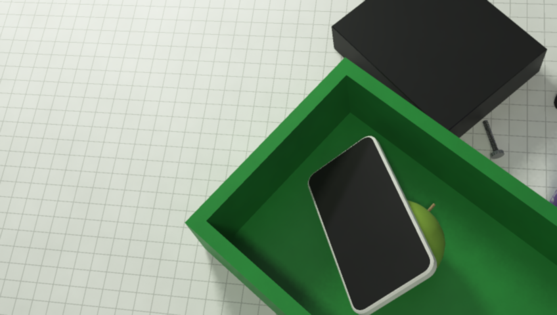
- Distance to the box at (441, 54) exceeds distance to the phone at (370, 227) by how much, in centimeters? Leave out the unit.
= 9.1
- Check: the bolt at (492, 141) nearer than 30 centimeters to camera? Return a boolean.
= false
- Estimate depth: the point at (495, 10). (Unit: centimeters) Leave out the unit.
= 69.1
- If I'm looking through this camera, how far away is the point at (317, 187), in centimeters? Leave out the unit.
= 64.7
